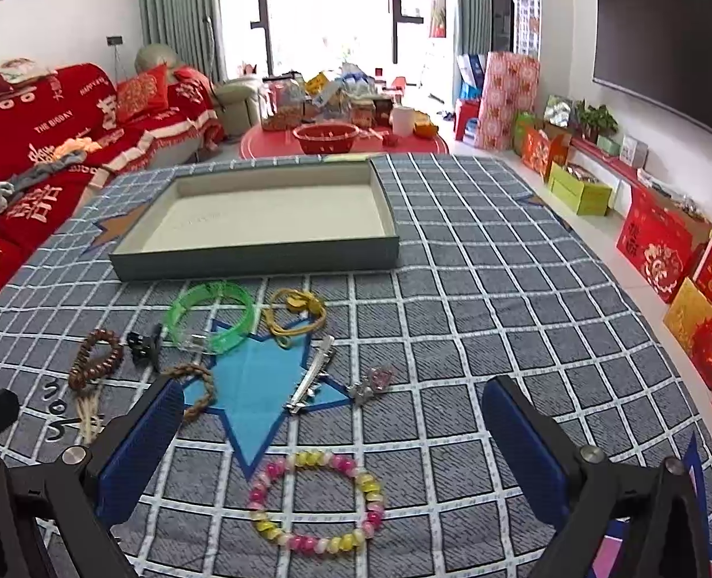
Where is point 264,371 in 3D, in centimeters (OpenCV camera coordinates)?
(-6.3, 5.8, 23.7)

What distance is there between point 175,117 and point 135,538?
2108mm

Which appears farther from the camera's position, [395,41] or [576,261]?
[395,41]

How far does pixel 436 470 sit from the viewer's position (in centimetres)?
18.2

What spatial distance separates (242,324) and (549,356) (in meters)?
0.239

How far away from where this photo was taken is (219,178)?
458mm

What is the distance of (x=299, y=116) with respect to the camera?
1216 millimetres

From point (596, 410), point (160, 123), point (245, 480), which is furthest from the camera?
point (160, 123)

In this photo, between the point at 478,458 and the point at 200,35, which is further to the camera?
the point at 200,35

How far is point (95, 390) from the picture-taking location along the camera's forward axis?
0.687ft

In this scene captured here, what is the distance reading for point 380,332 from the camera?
26.6 centimetres

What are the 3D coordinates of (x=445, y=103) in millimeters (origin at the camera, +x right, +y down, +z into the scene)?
(1019, -2045, 3449)

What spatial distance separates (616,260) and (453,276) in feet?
4.938

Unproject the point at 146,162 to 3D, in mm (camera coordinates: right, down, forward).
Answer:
(-941, -571, 1322)

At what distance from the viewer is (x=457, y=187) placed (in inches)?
19.01

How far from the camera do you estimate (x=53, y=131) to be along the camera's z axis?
1.185 metres

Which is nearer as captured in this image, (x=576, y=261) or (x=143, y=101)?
(x=576, y=261)

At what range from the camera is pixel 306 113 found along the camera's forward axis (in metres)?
1.246

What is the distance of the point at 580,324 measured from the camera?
0.269 m

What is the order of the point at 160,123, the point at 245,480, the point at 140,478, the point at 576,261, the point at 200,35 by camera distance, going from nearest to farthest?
the point at 140,478 < the point at 245,480 < the point at 576,261 < the point at 160,123 < the point at 200,35

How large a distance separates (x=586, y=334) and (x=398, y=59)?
4.887 m

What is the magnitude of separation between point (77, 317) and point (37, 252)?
0.230m

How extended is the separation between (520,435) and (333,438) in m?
0.141
